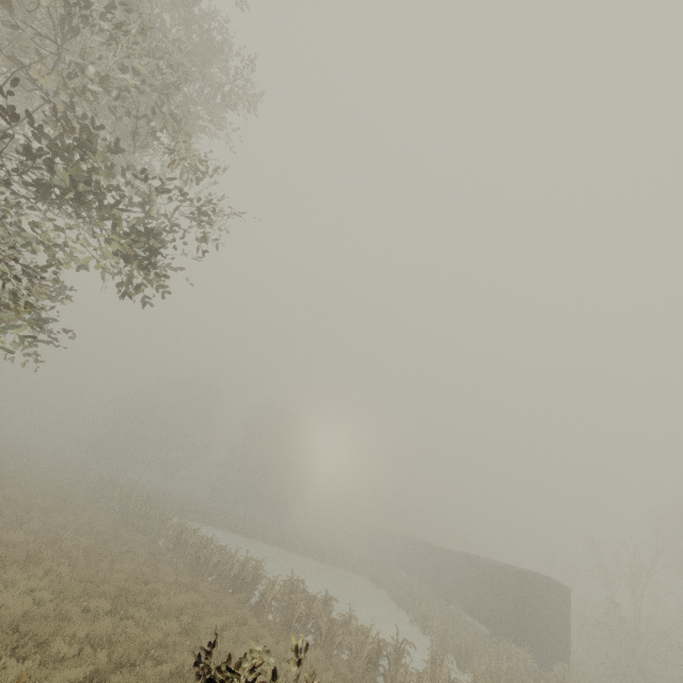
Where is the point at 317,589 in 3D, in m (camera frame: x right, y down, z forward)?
(-1.91, 19.76, 27.20)

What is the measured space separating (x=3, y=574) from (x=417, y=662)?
1868cm

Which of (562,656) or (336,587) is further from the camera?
(336,587)

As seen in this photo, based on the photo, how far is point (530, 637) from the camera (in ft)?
63.9

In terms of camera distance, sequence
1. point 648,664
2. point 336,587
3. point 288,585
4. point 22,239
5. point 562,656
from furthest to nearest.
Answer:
1. point 336,587
2. point 648,664
3. point 562,656
4. point 288,585
5. point 22,239

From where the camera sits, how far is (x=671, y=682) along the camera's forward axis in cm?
1898

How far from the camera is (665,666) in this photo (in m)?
21.0

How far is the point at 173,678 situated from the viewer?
8547mm

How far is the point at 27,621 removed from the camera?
8.16 meters

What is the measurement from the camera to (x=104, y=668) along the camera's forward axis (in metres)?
7.58

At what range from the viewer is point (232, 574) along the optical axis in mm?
16594

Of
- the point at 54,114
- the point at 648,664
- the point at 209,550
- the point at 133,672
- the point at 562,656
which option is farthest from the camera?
the point at 648,664

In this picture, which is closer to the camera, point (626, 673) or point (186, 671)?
point (186, 671)

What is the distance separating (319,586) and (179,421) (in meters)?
33.6

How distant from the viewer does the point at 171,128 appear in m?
6.75

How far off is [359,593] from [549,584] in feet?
57.9

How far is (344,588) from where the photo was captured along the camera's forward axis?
31.6 m

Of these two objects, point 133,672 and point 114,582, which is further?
point 114,582

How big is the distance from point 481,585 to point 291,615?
16281mm

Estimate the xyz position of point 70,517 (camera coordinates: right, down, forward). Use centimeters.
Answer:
(-1485, 964, 1875)
